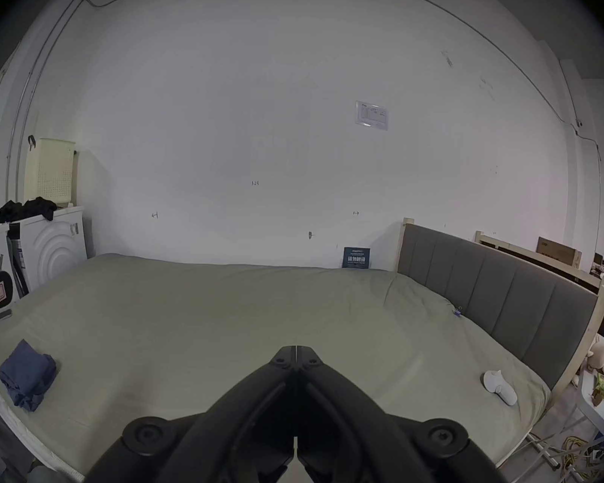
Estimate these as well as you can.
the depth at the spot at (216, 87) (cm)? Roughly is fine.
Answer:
101 cm.
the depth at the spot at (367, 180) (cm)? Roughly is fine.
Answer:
124 cm.
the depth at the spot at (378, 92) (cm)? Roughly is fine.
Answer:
112 cm.
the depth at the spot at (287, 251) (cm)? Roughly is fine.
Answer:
127 cm.
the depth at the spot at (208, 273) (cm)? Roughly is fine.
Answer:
99 cm.
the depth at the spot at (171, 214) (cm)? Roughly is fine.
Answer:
114 cm.
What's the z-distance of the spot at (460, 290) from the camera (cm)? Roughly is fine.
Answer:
71 cm.
